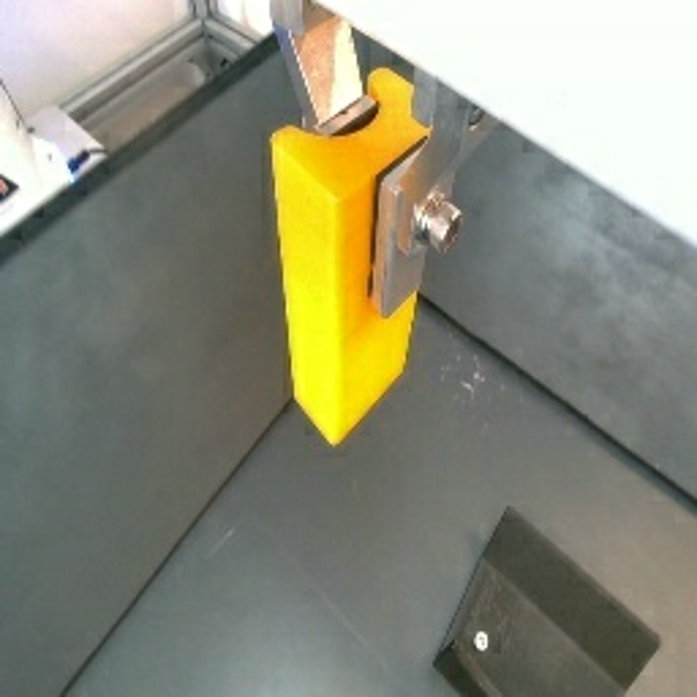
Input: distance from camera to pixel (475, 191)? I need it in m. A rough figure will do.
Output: 0.44
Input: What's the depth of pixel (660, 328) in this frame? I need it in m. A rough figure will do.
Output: 0.38
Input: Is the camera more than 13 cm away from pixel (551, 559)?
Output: yes
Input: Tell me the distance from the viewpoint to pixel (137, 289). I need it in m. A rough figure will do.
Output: 0.34
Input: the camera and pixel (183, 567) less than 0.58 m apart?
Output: yes
